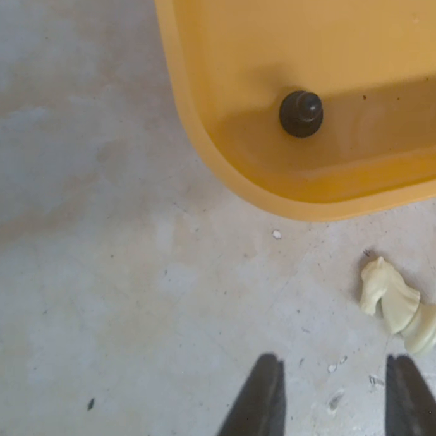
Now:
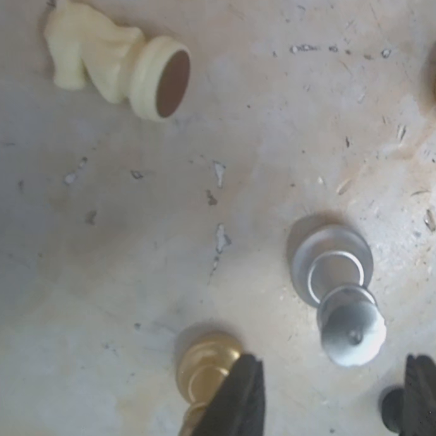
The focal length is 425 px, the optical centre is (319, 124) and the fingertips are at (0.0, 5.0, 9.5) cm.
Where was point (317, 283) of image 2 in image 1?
out of view
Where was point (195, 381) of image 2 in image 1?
out of view
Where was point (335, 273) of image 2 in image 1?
out of view
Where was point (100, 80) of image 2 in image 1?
[393, 318]
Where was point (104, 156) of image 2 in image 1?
[358, 360]
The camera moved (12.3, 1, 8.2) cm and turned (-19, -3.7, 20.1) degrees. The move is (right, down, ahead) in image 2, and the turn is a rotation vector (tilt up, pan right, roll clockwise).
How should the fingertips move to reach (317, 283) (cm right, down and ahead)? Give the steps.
Same point in image 1: out of view, so can't triangulate
Depth ≈ 13.7 cm
Right of the camera ≈ -0.1 cm
Down from the camera ≈ 4.8 cm
From the fingertips = (right, down, depth) - fingertips = (-0.1, 4.8, 13.7) - (0.0, 5.0, 9.5) = (-0.1, -0.2, 4.2) cm
Between the fingers? no
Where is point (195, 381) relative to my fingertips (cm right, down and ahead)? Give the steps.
Same point in image 1: out of view, so can't triangulate
Depth ≈ 13.8 cm
Right of the camera ≈ -4.1 cm
Down from the camera ≈ 7.8 cm
From the fingertips = (right, down, depth) - fingertips = (-4.1, 7.8, 13.8) - (0.0, 5.0, 9.5) = (-4.1, 2.8, 4.3) cm
Between the fingers? no
